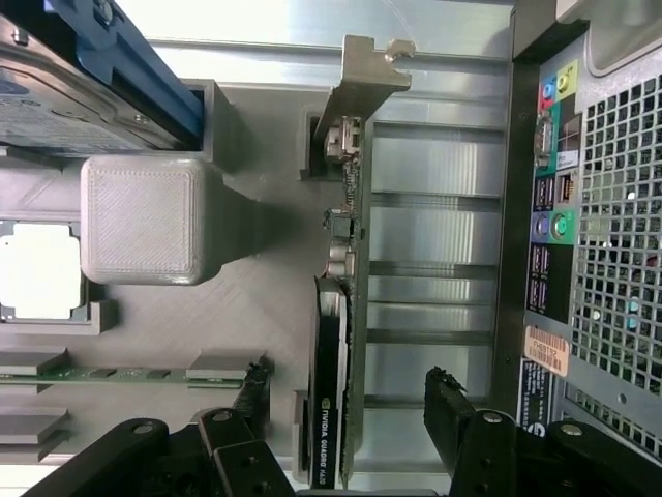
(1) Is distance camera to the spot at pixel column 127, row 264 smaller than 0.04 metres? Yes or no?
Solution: No
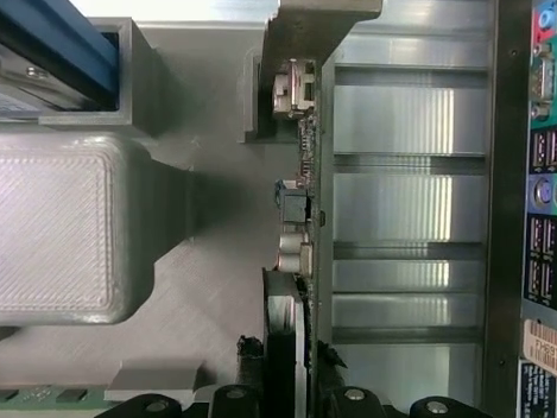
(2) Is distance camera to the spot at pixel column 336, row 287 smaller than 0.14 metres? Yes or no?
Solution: No
